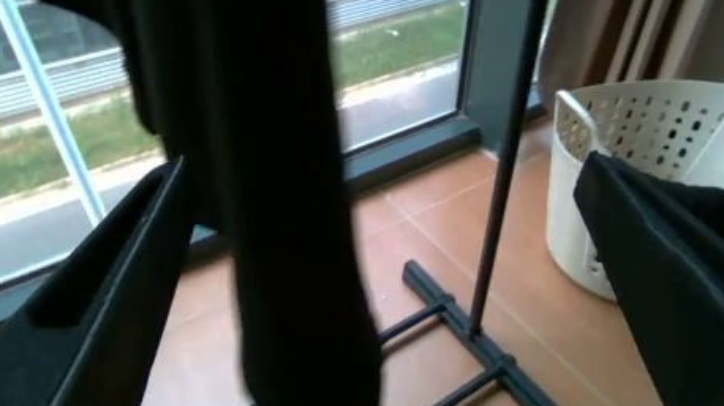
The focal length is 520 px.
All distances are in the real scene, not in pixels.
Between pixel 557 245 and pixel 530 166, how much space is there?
371mm

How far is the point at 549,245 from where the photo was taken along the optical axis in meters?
1.167

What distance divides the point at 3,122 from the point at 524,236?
3.629 ft

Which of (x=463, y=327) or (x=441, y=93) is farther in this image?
(x=441, y=93)

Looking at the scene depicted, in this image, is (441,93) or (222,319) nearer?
(222,319)

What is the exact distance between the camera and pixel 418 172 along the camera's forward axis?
1411 mm

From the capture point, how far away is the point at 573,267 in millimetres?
1102

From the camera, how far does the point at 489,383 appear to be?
37.69 inches

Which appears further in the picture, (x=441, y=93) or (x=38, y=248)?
(x=441, y=93)

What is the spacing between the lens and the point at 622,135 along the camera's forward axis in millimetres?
1194

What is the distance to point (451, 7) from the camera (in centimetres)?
129.9

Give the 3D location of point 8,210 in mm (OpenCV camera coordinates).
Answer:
(-706, 16, 1002)

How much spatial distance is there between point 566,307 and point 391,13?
0.770 m

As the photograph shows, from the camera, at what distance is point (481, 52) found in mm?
1357

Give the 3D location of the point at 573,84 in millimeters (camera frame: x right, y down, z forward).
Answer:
(567, -319, 1383)

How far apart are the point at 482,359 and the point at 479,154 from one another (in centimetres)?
66.1

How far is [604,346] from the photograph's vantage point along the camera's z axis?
40.06 inches

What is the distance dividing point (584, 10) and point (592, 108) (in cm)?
31.5

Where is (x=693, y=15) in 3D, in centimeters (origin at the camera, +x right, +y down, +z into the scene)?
(76.2, -43.3, 117.5)

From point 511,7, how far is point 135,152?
91.8cm

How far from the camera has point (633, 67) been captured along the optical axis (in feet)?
4.243
